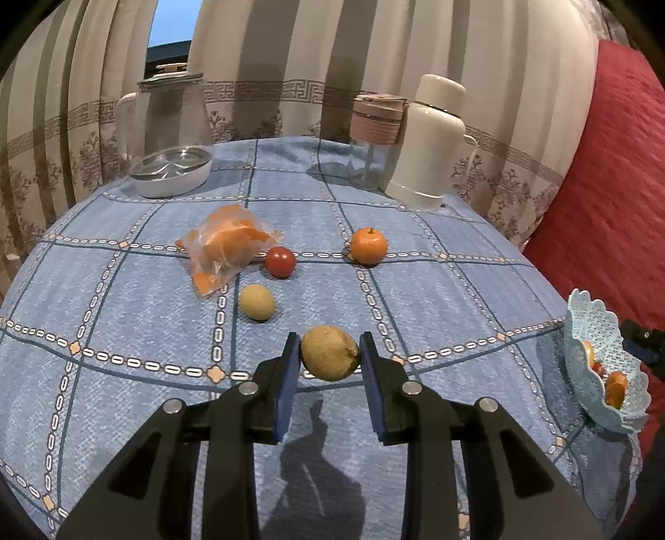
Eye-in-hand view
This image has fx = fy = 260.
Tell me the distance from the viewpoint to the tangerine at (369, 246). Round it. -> I'd estimate 25 cm.
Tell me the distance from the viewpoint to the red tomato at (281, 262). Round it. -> I'd estimate 22 cm.
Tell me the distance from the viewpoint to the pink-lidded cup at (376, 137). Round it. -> I'd estimate 37 cm.
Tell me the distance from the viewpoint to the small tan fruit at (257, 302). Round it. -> I'd estimate 18 cm.
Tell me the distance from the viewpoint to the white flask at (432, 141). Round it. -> I'd estimate 36 cm.
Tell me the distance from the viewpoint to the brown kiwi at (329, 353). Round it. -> I'd estimate 11 cm.
